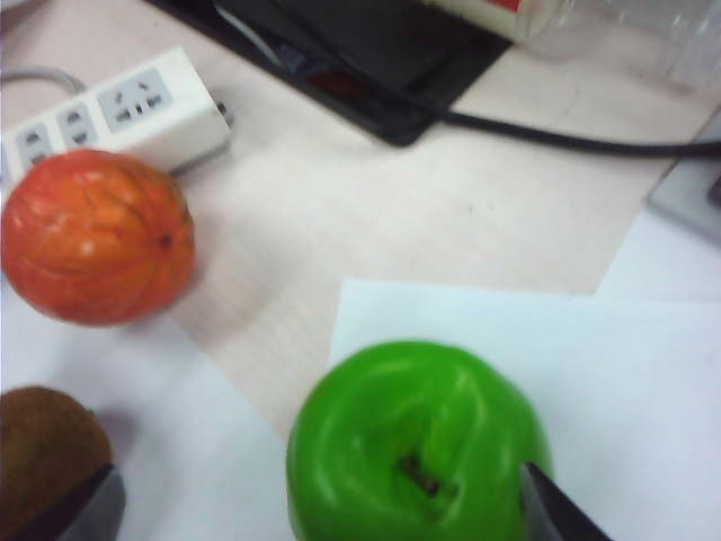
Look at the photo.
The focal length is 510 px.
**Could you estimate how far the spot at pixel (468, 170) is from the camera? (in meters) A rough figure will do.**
0.26

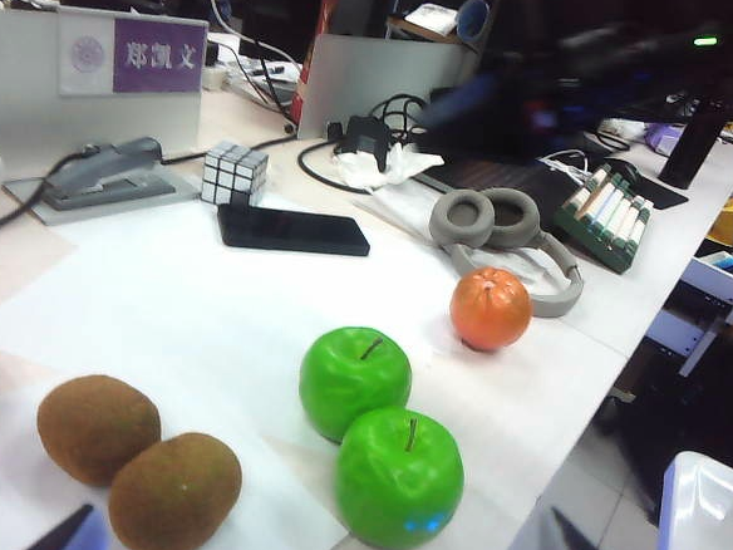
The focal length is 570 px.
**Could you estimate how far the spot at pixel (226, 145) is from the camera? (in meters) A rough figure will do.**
0.68

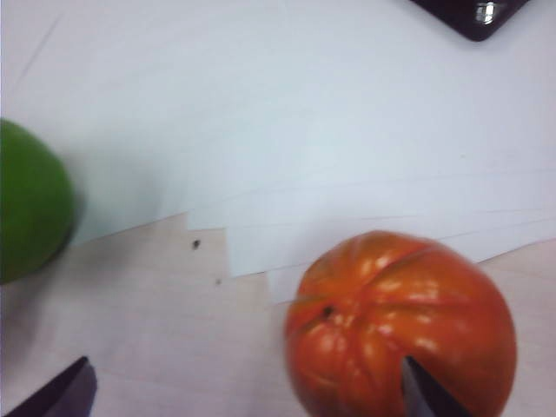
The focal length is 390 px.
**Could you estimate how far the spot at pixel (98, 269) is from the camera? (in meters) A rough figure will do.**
0.21

